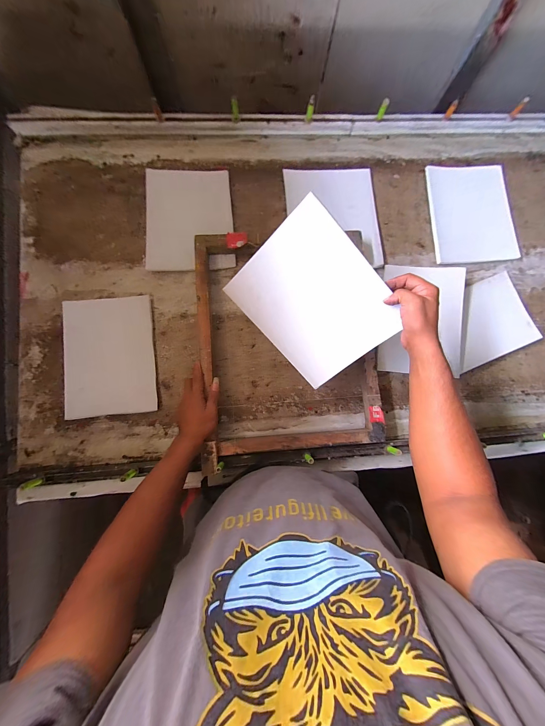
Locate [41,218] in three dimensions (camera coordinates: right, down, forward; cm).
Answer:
(-54.5, -34.1, 61.1)

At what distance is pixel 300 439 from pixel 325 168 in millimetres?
680

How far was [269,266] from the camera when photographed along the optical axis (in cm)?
47.3

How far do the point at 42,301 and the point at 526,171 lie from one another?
127.7cm

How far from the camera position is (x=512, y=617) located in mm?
207

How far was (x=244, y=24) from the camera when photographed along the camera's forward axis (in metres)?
0.742

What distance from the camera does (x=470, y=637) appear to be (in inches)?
7.70

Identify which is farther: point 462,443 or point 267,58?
point 267,58

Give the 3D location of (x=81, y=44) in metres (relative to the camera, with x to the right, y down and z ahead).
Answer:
(-0.528, -0.880, 0.716)

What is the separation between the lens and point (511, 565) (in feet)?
0.790

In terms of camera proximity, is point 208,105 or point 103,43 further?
point 208,105

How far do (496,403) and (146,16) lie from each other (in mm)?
1365

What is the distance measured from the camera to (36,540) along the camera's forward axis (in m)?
0.788

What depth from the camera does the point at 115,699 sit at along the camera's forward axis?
0.655 ft

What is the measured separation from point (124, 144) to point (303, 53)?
642 millimetres

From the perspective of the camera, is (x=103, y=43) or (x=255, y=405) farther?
(x=103, y=43)

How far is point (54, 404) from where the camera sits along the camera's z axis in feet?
1.904

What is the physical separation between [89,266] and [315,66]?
3.092 ft

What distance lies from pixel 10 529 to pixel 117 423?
534 mm

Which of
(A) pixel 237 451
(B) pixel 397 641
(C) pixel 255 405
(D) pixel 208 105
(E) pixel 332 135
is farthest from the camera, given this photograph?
(D) pixel 208 105

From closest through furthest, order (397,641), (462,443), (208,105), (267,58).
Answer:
(397,641) < (462,443) < (267,58) < (208,105)

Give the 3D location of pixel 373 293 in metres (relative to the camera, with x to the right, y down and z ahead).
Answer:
(0.172, -0.119, 0.442)

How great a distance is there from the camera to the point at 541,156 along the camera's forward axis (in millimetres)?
689
